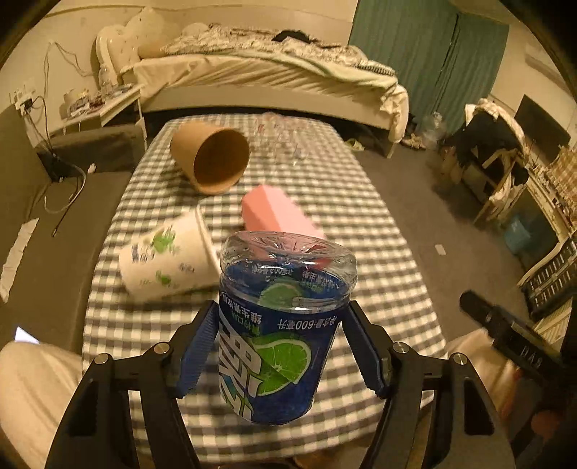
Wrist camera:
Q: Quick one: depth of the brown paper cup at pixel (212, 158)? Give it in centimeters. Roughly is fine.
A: About 30 centimeters
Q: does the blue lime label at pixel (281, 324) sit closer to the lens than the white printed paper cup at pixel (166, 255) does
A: Yes
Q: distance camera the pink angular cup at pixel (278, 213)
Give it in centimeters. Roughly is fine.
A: About 20 centimeters
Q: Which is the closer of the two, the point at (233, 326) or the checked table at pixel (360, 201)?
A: The point at (233, 326)
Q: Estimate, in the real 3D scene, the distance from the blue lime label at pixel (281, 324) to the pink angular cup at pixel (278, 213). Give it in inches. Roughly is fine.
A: About 5 inches
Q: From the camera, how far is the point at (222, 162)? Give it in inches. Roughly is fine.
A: About 12 inches
